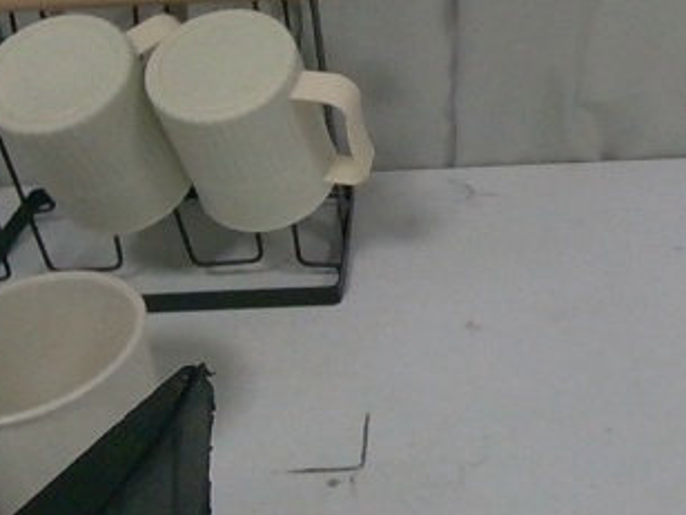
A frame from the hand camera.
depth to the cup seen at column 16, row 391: 43.5 centimeters
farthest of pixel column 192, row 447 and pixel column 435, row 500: pixel column 435, row 500
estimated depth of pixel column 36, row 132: 43.2 centimeters
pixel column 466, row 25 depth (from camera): 55.0 centimeters
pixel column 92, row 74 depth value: 43.7 centimeters
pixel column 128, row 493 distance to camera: 8.4 centimeters
